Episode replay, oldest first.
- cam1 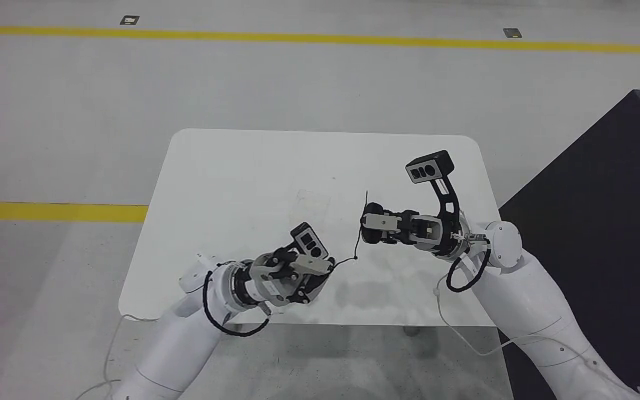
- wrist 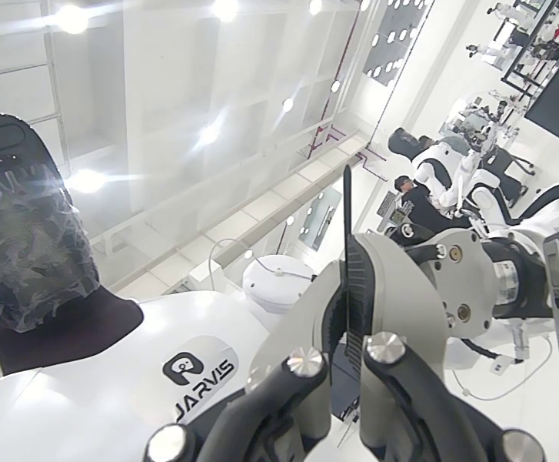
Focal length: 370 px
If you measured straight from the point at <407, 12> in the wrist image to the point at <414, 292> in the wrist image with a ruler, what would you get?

I'd say 723.1 cm.

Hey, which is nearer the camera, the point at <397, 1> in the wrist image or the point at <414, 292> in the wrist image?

the point at <414, 292> in the wrist image

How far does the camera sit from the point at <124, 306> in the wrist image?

It's roughly 45.0 cm from the lens.

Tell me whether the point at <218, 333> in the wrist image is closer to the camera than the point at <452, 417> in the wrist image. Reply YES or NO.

NO.

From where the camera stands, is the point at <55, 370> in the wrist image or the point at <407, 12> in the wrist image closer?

Pretty sure it's the point at <55, 370> in the wrist image.

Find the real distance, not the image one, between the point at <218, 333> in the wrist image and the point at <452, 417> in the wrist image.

It comes to 37.0 cm.

